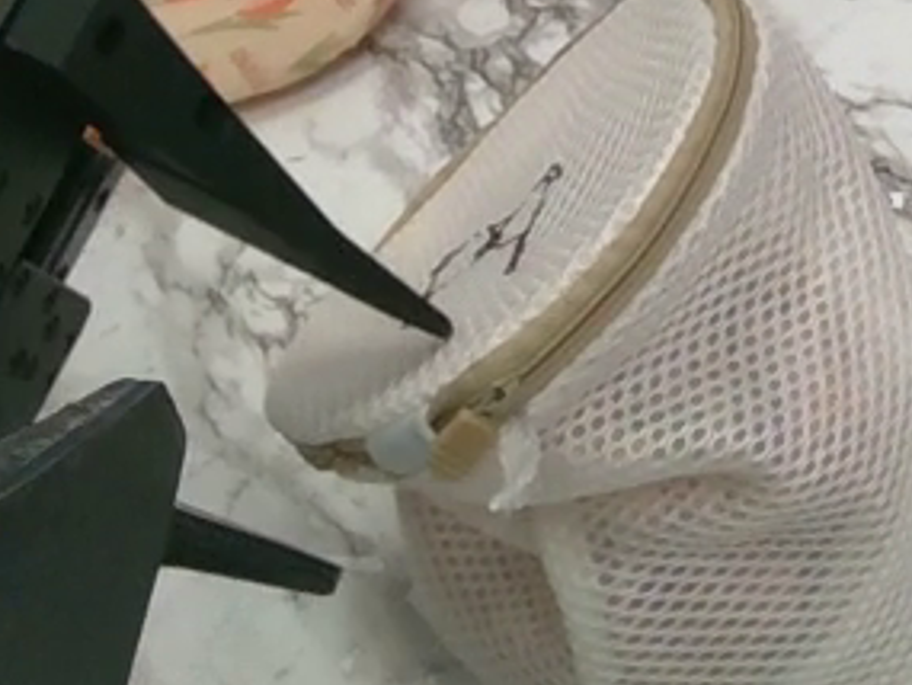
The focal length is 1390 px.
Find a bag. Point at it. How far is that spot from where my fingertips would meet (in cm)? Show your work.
Where the fingertips would meet: at (583, 405), depth ~ 14.9 cm
Bag: at (692, 420), depth ~ 29.5 cm
Ahead = object depth - fingertip depth = 29.5 - 14.9 = 14.6 cm
Right of the fingertips ~ 1.6 cm
Down from the fingertips ~ 2.1 cm
Distance = sqrt(ahead**2 + right**2 + down**2) = sqrt(14.6**2 + 1.6**2 + 2.1**2) = 14.8 cm
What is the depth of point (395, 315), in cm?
30.9
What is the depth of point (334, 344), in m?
0.35
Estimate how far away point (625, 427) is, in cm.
29.1
